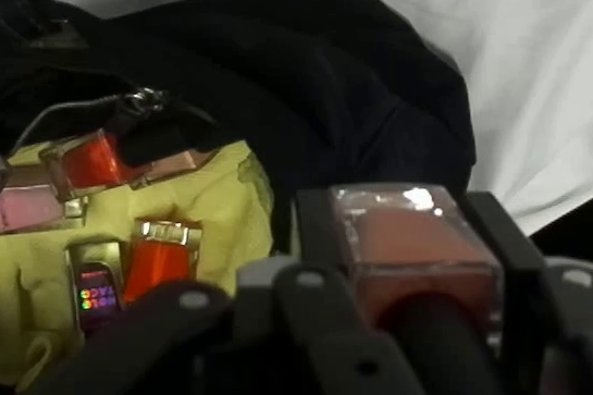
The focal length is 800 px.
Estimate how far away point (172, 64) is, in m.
0.26
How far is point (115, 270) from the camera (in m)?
0.41
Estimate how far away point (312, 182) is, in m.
0.24
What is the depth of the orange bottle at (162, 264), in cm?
40.6
